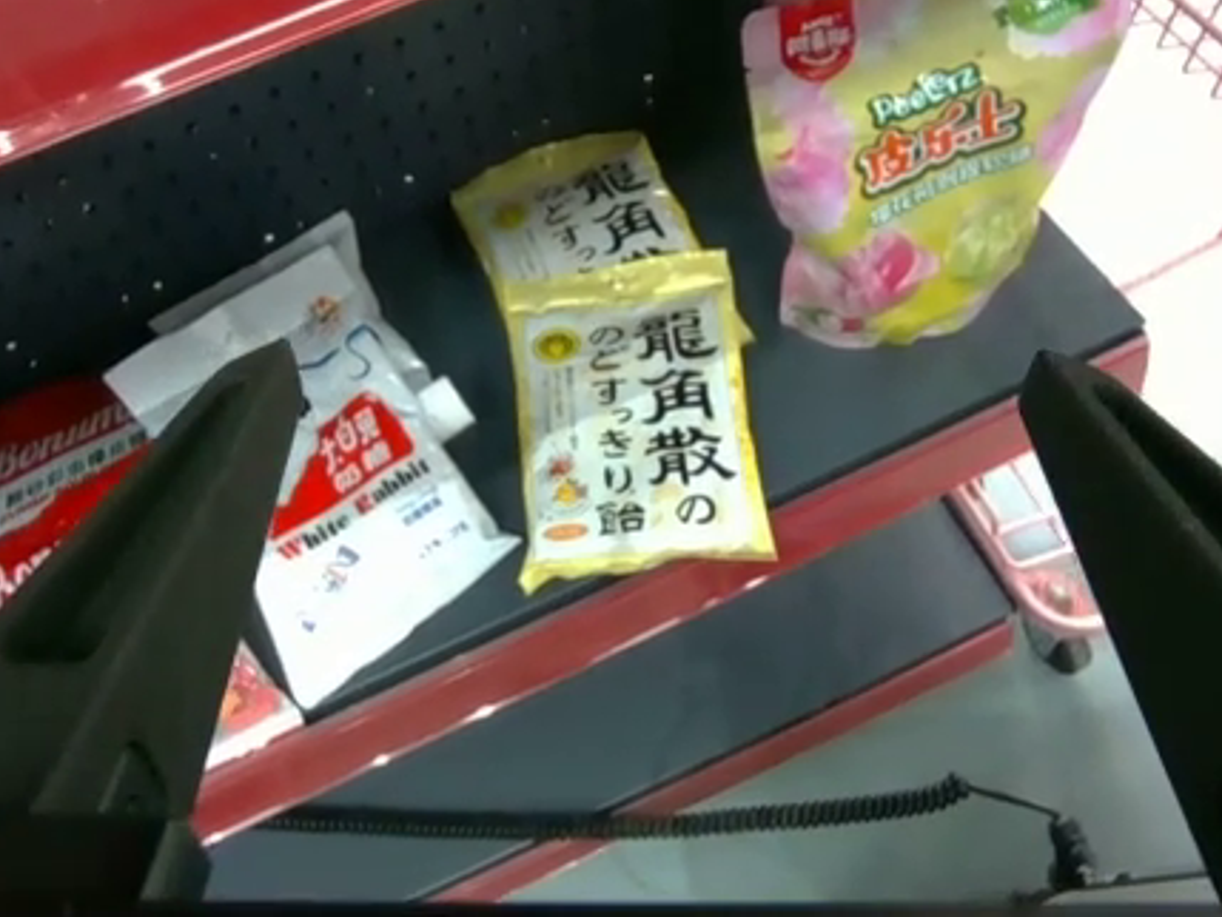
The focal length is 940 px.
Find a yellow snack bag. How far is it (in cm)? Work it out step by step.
Position in the image: (639, 451)
Opposite edges: (521, 434), (744, 402)
Apparent size = sqrt((744 - 521)^2 + (434 - 402)^2) = 225 px
Real size ≈ 12.1 cm
Depth = focal length * real size / apparent size = 940 * 12.1 / 225 = 50.6 cm
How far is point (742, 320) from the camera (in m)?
0.549
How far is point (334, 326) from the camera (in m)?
0.523
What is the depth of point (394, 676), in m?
0.480
